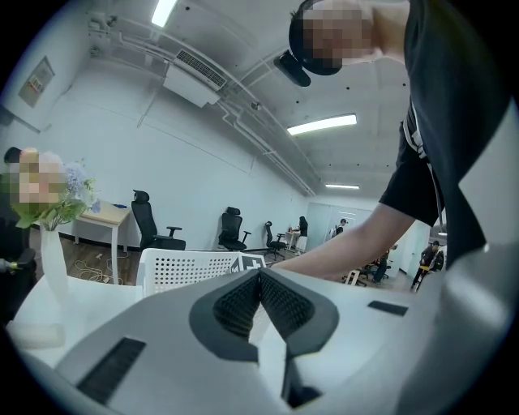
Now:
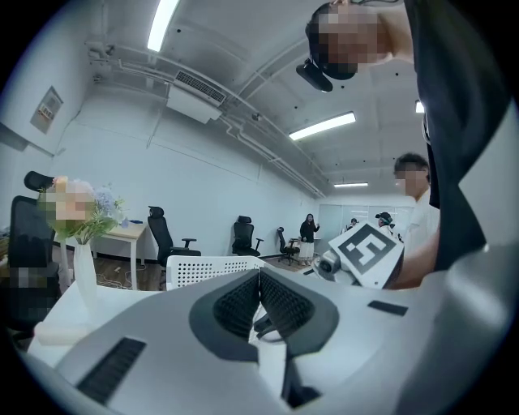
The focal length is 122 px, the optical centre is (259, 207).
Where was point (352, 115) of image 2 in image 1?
[353, 117]
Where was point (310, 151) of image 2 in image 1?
[306, 148]
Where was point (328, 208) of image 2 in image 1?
[317, 207]
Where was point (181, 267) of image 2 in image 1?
[158, 262]
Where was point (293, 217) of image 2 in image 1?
[283, 213]
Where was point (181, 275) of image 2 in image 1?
[158, 272]
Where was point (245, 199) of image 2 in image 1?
[235, 190]
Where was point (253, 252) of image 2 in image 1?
[240, 245]
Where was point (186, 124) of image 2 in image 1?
[181, 106]
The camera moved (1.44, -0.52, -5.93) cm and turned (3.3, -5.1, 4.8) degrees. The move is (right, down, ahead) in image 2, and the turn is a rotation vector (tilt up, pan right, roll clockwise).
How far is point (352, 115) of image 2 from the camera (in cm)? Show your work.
In image 1: (353, 117)
Lens distortion: too large to triangulate
Depth by eye ~ 131.2 cm
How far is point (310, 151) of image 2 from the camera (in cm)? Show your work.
In image 1: (306, 148)
Lens distortion: too large to triangulate
Depth by eye ~ 392.6 cm
